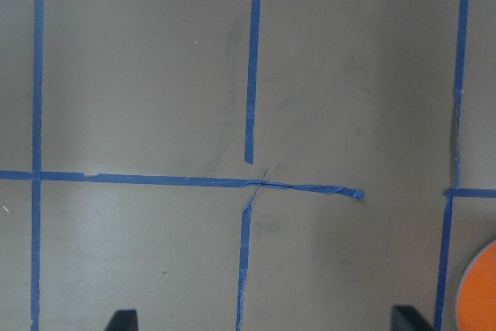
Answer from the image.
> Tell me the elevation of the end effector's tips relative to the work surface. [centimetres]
31.5 centimetres
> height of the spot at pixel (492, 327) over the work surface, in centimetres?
3.3 centimetres
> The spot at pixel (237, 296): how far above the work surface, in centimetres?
0.0 centimetres
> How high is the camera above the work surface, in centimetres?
47.0 centimetres
